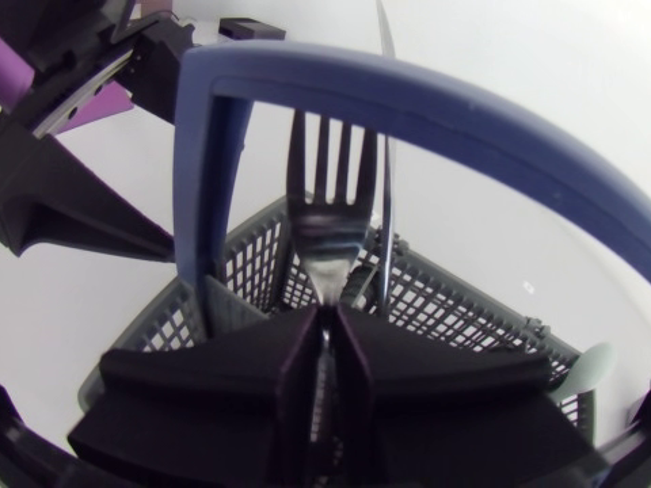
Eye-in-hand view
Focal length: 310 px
the point at (246, 206) z-depth (cm): 31.6
the point at (124, 271) z-depth (cm): 22.8
the point at (453, 282) z-depth (cm): 16.2
the point at (495, 198) z-depth (cm): 47.2
the point at (163, 124) z-depth (cm): 38.6
the point at (244, 193) z-depth (cm): 32.8
the point at (107, 237) depth (cm): 8.9
